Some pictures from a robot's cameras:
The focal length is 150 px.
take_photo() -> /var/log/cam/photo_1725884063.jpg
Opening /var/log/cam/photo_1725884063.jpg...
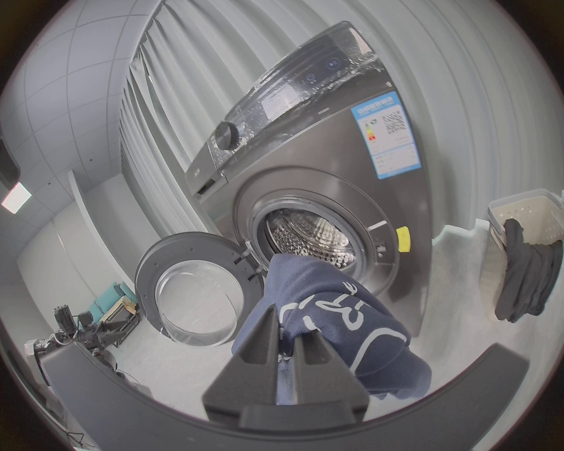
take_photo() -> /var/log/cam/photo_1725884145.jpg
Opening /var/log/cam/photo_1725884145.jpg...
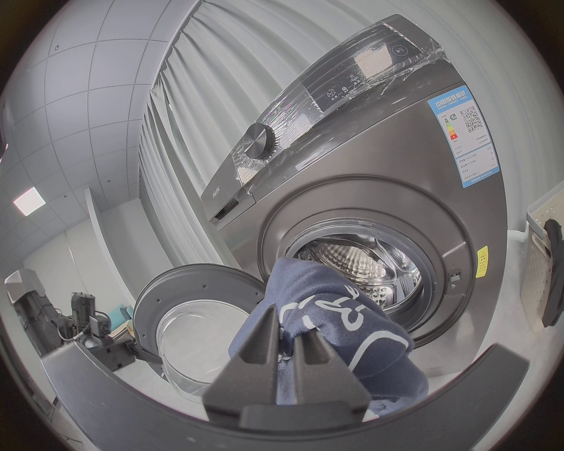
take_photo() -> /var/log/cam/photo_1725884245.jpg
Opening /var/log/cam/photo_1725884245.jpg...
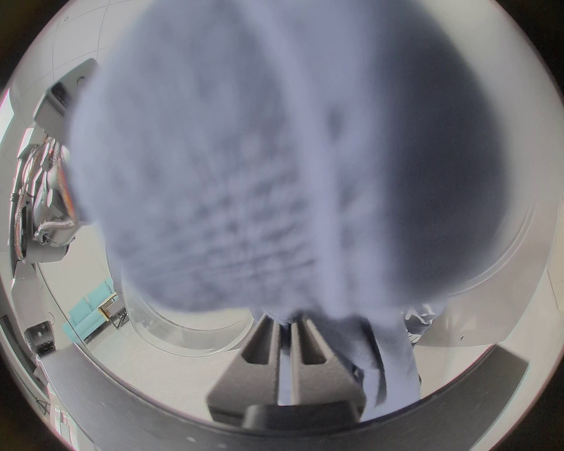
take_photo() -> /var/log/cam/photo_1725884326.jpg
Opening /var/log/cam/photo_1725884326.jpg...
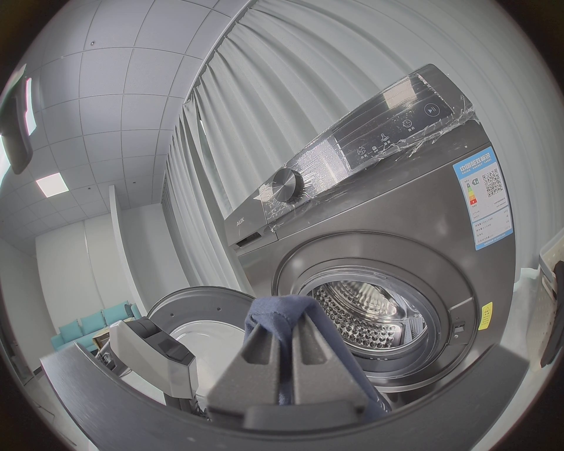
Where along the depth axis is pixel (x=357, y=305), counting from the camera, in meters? About 0.556 meters
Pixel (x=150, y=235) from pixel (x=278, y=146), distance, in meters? About 3.984 meters
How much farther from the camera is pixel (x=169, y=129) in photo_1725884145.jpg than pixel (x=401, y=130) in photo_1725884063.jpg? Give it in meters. 1.011 meters
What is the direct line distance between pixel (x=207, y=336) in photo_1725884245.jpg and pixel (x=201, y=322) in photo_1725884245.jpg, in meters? About 0.036 meters
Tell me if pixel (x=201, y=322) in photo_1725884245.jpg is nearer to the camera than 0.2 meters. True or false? False
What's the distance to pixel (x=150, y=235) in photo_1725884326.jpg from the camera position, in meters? About 3.065 meters
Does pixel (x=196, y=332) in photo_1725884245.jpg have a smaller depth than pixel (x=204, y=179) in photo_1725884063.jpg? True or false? True
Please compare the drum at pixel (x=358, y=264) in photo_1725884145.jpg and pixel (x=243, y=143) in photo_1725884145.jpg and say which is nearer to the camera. Pixel (x=243, y=143) in photo_1725884145.jpg
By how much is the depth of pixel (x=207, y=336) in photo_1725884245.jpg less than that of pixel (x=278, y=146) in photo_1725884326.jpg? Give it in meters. 0.645 meters
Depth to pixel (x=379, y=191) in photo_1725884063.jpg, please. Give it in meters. About 0.217 meters
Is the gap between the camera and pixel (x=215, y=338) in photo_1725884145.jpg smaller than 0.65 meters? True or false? True
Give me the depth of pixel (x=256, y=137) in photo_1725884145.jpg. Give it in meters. About 0.227 meters
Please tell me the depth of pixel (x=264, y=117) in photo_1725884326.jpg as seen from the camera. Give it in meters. About 0.943 meters
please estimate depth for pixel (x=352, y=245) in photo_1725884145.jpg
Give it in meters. About 0.540 meters
